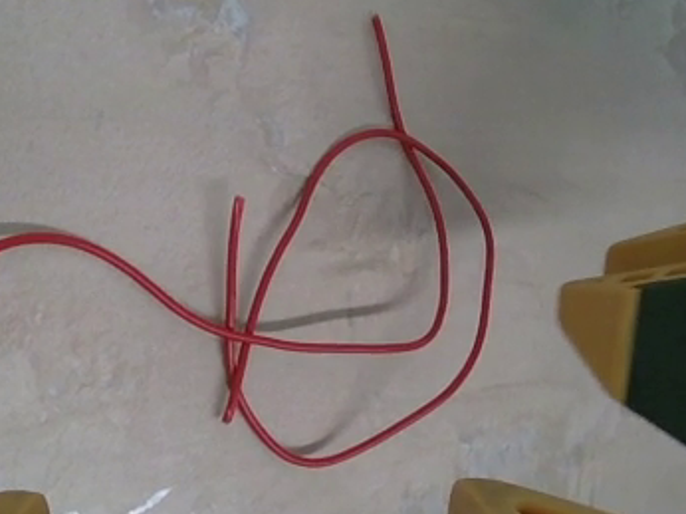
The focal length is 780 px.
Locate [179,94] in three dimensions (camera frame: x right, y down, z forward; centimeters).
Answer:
(-5.4, -5.4, 25.1)

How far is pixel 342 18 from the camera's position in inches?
12.00

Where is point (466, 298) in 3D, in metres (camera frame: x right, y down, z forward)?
(0.053, 0.018, 0.351)

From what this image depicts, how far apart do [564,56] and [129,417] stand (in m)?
0.298

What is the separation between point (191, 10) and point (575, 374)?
0.268 meters

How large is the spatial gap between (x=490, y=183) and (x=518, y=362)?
0.276ft

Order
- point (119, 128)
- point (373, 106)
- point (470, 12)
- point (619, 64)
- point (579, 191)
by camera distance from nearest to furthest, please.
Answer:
point (119, 128)
point (373, 106)
point (470, 12)
point (579, 191)
point (619, 64)

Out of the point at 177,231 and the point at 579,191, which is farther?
the point at 579,191

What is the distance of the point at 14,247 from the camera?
0.210 m

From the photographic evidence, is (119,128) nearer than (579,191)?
Yes

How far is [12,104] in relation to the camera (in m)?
0.211

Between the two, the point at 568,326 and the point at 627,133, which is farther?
the point at 627,133

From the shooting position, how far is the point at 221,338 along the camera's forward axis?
0.850 feet

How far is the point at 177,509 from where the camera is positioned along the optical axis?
0.245 metres

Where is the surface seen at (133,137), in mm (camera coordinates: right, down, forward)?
(-66, -38, 239)

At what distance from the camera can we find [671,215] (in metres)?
0.489

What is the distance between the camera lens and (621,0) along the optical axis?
1.510 ft

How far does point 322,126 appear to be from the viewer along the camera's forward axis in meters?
0.295

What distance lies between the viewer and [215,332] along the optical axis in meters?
0.253

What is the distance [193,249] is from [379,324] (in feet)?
0.301

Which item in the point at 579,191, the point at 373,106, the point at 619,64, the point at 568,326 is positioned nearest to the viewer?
the point at 568,326

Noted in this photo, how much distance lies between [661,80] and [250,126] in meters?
0.316

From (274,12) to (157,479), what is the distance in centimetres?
16.8
